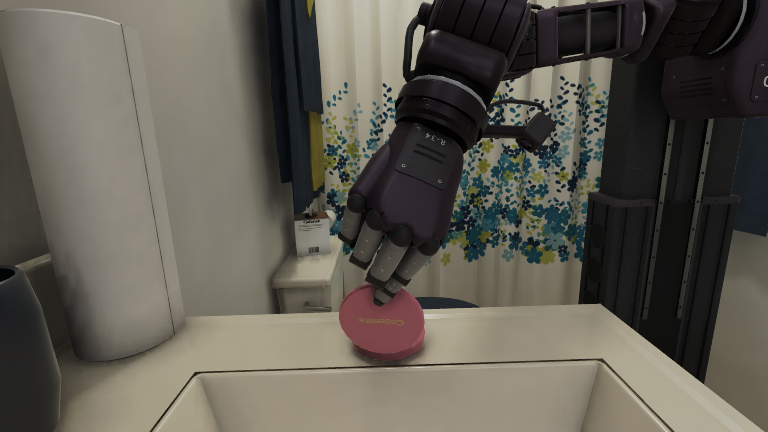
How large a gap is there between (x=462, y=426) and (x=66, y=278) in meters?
0.34

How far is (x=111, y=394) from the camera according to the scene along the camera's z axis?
281mm

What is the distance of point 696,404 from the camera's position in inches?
10.03

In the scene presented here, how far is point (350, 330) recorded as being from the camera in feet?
0.97

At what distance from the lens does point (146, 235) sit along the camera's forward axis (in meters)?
0.33

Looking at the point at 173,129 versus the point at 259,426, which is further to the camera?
the point at 173,129

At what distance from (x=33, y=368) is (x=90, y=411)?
0.06m

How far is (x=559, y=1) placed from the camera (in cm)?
162.7

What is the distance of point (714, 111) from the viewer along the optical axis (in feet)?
2.01

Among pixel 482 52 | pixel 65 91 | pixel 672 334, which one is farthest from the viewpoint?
pixel 672 334

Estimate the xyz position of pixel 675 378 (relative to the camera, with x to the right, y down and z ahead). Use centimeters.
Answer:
(22.0, 12.3, 28.0)

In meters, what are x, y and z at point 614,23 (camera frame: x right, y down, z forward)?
(0.328, -0.274, 0.526)

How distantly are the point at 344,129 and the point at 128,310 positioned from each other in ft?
5.03

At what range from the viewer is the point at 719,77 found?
0.58m

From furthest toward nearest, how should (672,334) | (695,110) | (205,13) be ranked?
1. (672,334)
2. (205,13)
3. (695,110)

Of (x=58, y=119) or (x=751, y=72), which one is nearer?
(x=58, y=119)

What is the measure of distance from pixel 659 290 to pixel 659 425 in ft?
2.39

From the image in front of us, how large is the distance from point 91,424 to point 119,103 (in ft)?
0.78

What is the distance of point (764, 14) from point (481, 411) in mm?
695

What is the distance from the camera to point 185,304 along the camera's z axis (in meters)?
0.60

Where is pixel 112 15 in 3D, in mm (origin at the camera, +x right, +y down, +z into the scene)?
(-334, -247, 455)

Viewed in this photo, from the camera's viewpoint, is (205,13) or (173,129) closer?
(173,129)

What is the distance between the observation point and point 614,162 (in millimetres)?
797
